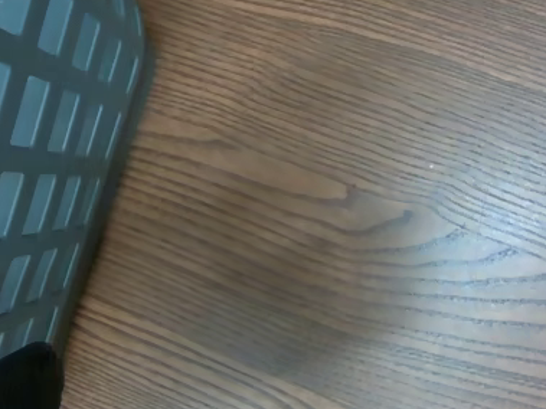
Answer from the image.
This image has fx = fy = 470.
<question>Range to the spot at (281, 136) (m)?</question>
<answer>About 0.285 m</answer>
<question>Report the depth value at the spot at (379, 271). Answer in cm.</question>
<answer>About 27.3 cm</answer>
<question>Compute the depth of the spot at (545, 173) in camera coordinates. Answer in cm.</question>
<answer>About 25.8 cm</answer>
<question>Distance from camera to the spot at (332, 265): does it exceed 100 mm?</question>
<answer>Yep</answer>
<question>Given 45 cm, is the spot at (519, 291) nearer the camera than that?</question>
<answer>Yep</answer>
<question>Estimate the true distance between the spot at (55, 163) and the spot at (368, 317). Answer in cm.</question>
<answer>About 18.5 cm</answer>
